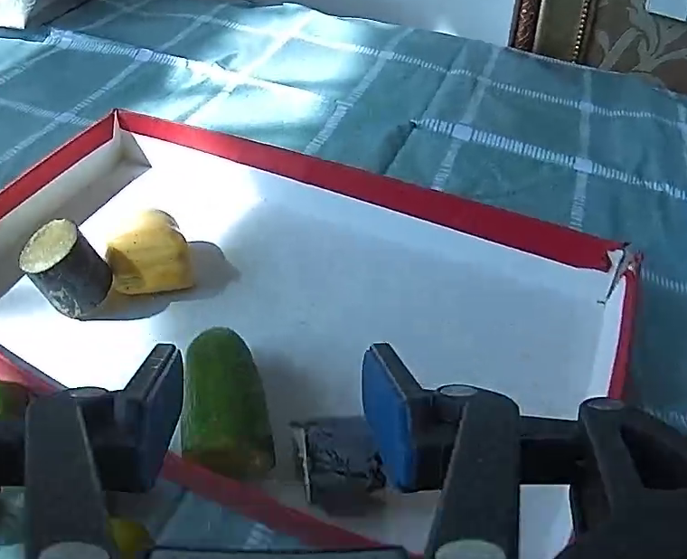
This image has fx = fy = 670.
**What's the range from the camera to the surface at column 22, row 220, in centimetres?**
About 34.5 centimetres from the camera.

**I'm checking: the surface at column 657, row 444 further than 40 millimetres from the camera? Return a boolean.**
true

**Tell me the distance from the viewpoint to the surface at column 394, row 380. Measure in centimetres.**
Depth: 11.7 centimetres.

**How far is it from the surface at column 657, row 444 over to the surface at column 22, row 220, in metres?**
I get 0.347 metres.

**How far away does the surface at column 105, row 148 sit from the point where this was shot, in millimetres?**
That's 397 millimetres.

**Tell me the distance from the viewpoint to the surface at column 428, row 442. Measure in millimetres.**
100 millimetres, roughly.

